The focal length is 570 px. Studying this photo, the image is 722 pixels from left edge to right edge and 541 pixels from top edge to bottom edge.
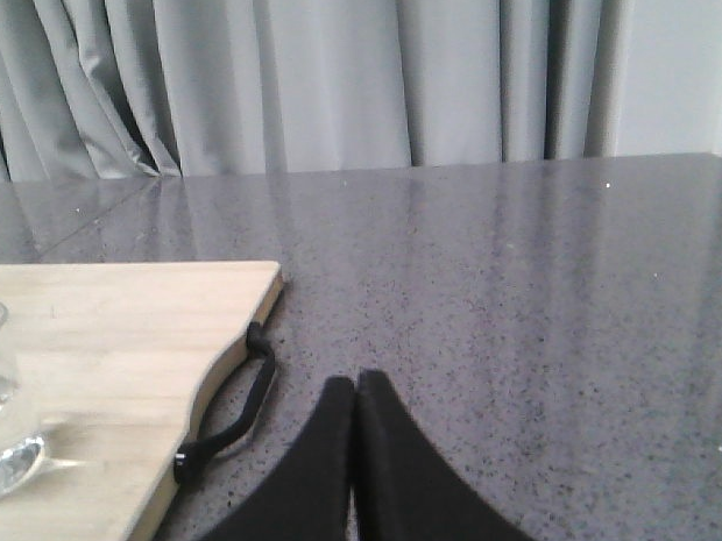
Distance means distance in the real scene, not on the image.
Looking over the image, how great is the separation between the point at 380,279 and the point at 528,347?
0.125 meters

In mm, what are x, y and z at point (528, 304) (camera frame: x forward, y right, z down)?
(356, 104, 21)

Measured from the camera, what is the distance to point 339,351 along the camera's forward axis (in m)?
0.317

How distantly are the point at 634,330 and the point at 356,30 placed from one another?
18.49 inches

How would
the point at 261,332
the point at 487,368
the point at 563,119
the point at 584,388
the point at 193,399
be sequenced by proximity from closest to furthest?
the point at 193,399
the point at 584,388
the point at 487,368
the point at 261,332
the point at 563,119

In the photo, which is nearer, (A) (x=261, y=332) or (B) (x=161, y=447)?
(B) (x=161, y=447)

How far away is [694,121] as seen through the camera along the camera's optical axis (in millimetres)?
660

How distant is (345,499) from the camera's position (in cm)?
7.2

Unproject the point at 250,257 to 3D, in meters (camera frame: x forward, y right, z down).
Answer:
(0.454, -0.088, -0.010)

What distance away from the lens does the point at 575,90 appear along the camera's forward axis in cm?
66.2

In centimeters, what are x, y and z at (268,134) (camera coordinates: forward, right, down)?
(72.2, -11.8, -17.3)

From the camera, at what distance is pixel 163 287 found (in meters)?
0.365

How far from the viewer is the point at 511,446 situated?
0.791 feet

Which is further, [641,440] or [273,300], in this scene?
[273,300]

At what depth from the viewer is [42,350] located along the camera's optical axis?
30.1 cm

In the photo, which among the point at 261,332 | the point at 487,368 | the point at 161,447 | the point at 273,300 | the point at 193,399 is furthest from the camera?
the point at 273,300

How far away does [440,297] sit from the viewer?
371 mm

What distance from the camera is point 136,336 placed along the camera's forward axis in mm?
307

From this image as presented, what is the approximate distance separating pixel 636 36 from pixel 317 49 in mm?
356

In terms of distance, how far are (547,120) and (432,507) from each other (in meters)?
0.691

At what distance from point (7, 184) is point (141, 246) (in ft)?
1.186

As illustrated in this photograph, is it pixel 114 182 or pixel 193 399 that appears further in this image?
pixel 114 182

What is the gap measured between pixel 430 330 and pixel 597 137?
1.557 ft
